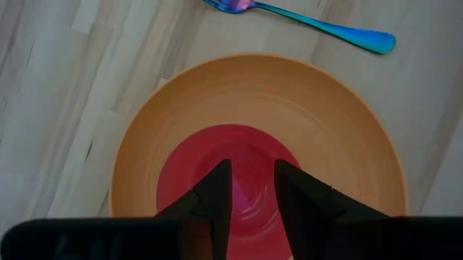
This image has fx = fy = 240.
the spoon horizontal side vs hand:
right
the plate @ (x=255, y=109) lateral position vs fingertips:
0.4 in to the right
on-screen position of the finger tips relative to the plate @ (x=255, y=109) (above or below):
below
